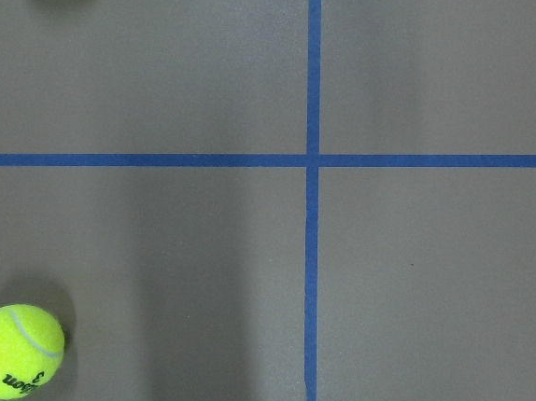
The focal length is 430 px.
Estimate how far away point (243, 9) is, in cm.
34.6
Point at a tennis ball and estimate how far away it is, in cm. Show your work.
Location: (27, 338)
Edges: (26, 305), (26, 394)
Apparent size = 394 − 305 = 89 px
True size ≈ 6.4 cm
Distance = focal length × true size ÷ apparent size = 430 × 6.4 ÷ 89 = 30.9 cm
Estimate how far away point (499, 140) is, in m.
0.346
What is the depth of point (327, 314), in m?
0.355
